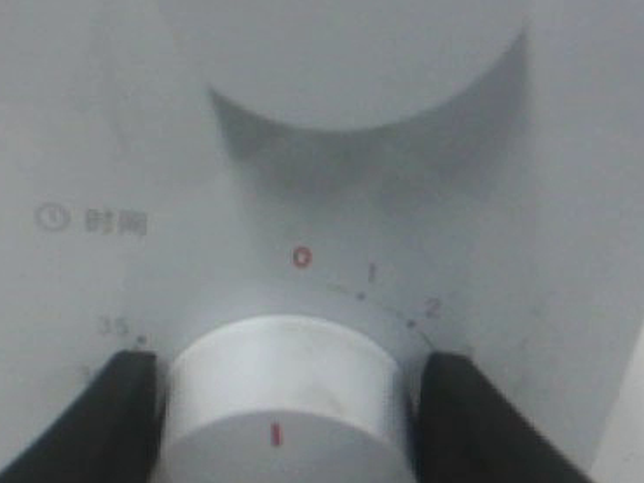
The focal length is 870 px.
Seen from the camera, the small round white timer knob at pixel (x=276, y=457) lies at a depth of 11.0 cm.
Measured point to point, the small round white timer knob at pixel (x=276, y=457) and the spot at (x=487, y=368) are 2.8 cm apart.
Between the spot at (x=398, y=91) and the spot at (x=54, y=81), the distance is 4.1 cm.
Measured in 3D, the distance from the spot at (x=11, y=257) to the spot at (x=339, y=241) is 4.3 cm.
